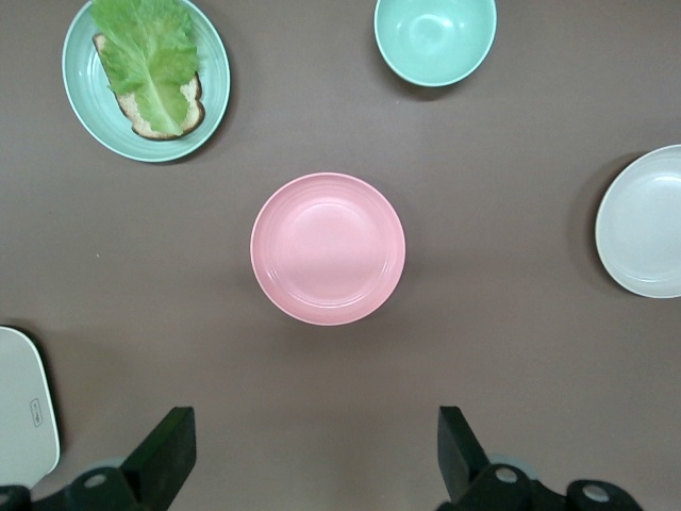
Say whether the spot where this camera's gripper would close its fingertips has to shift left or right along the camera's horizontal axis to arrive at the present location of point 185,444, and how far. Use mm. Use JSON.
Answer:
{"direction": "left", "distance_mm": 45}

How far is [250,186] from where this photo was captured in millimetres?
537

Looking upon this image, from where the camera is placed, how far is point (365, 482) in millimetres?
613

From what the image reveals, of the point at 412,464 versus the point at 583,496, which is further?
the point at 412,464

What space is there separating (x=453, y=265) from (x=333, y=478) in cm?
36.3

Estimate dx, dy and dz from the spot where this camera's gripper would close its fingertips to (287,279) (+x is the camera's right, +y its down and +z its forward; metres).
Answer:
(-0.065, -0.036, 0.388)

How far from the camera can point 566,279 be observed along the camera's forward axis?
55.4cm

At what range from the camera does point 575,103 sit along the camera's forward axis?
0.513 metres

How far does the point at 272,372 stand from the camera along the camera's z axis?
22.97 inches

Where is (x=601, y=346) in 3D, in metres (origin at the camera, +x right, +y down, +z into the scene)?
(0.360, 0.121, 0.571)

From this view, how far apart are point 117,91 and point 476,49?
1.407 feet

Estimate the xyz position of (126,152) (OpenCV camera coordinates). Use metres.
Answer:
(-0.271, -0.134, 0.510)

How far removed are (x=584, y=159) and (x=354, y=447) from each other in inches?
19.90

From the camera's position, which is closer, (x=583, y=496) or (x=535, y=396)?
(x=583, y=496)

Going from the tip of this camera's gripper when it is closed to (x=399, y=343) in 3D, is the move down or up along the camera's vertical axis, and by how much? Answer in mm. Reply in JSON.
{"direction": "down", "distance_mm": 53}

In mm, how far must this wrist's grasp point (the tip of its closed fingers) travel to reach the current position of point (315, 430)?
474

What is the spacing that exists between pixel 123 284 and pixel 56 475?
324 millimetres

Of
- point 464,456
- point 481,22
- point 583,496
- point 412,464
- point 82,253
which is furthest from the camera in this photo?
point 412,464

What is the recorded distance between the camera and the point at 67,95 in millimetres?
517

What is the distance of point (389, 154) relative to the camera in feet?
1.731

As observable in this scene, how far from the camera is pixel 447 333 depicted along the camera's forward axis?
22.44 inches

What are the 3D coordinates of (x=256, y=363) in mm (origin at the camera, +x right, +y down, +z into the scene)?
(-123, 146, 581)

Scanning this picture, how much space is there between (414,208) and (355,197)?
78mm

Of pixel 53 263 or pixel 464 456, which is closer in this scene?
pixel 464 456

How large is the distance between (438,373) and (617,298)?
264 millimetres

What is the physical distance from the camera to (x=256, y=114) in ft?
1.704

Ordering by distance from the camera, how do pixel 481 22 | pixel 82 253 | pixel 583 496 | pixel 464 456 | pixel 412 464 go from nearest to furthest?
pixel 583 496, pixel 464 456, pixel 481 22, pixel 82 253, pixel 412 464
